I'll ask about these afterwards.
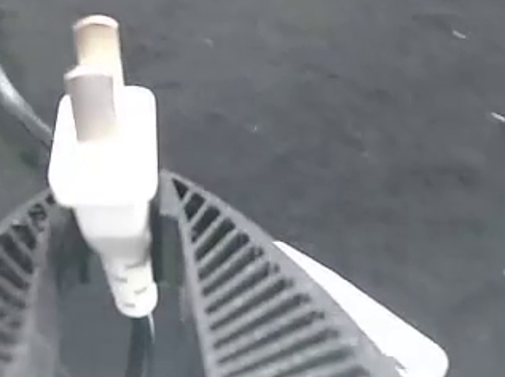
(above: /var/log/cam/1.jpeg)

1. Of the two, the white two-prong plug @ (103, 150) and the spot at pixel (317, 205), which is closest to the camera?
The white two-prong plug @ (103, 150).
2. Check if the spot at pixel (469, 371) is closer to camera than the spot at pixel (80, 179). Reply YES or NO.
NO.
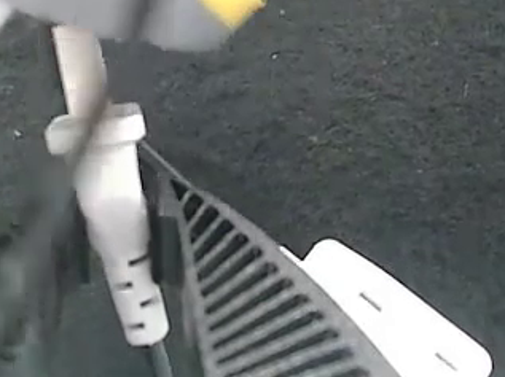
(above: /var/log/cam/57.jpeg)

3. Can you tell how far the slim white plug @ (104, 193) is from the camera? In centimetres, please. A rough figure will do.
Approx. 12 cm.
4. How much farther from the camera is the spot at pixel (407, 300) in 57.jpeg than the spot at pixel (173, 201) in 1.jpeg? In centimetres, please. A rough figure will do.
7 cm.
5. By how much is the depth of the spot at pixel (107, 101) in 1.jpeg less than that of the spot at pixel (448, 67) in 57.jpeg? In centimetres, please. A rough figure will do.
13 cm.
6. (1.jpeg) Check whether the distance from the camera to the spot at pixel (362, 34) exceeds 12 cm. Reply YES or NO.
YES.
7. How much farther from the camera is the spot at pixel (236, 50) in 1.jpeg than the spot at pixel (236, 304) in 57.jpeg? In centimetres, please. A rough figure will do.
12 cm.
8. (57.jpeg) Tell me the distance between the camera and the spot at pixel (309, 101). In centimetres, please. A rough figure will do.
Approx. 23 cm.
